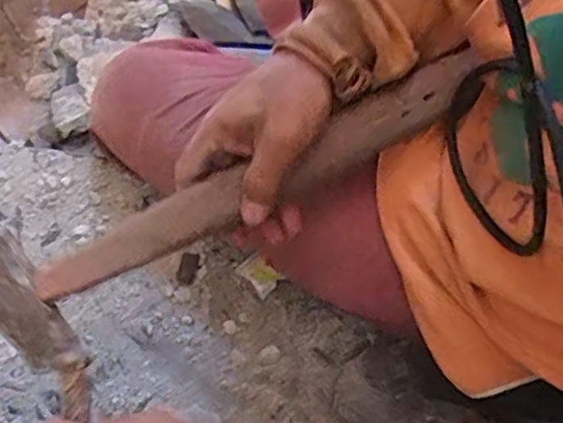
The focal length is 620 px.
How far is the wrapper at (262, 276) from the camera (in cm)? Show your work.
Endpoints: (244, 260), (274, 289)
Actual span ≈ 3.9 cm
Apparent span = √((274 - 244)² + (289 - 260)²) = 42 px
Distance = focal length × actual span / apparent span = 620 × 3.9 / 42 = 57.6 cm
